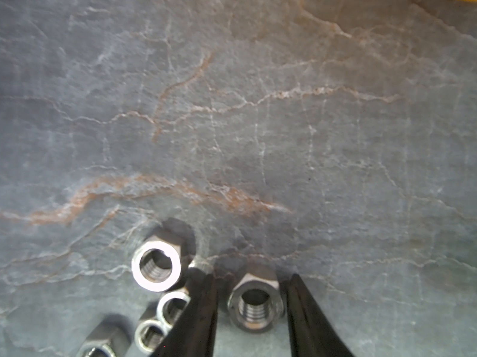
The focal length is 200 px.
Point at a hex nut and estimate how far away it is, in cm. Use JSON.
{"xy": [160, 259], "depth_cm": 9.4}
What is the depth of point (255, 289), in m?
0.094
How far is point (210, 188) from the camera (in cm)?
9.2
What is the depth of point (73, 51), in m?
0.087
